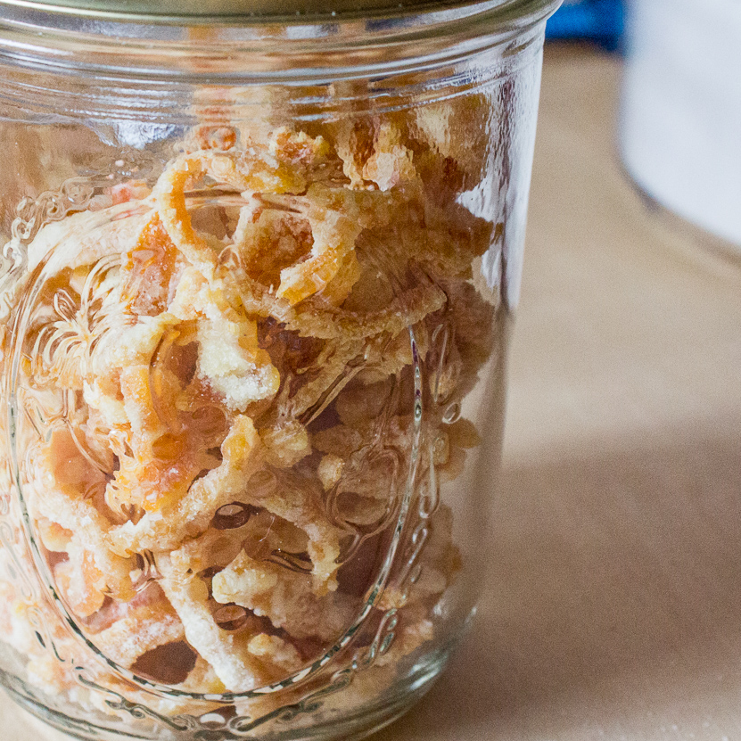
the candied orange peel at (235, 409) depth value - 24.1 cm.
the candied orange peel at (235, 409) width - 7.1 cm.
